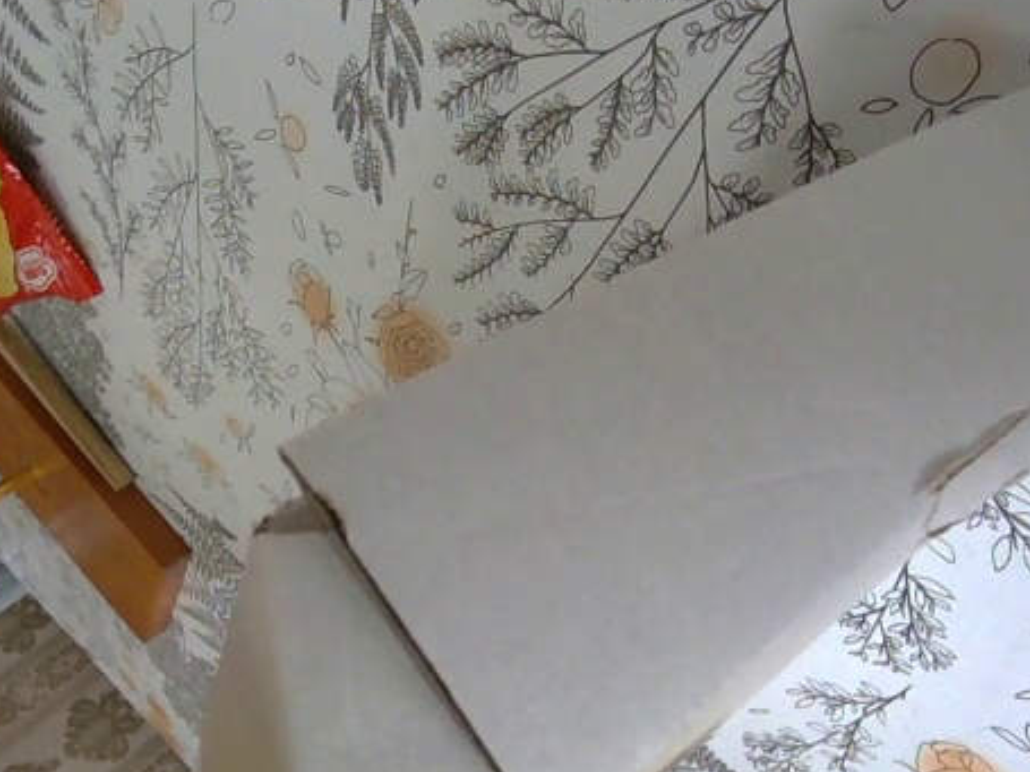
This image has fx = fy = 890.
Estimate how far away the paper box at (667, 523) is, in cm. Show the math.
True size ≈ 3.6 cm
Edge pixels: (545, 319), (762, 682)
Apparent size = √((762 - 545)² + (682 - 319)²) = 423 px
Distance = focal length · true size / apparent size = 890 · 3.6 / 423 = 7.6 cm
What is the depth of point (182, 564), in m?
0.446
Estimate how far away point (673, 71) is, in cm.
15.2
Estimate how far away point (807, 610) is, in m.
0.069
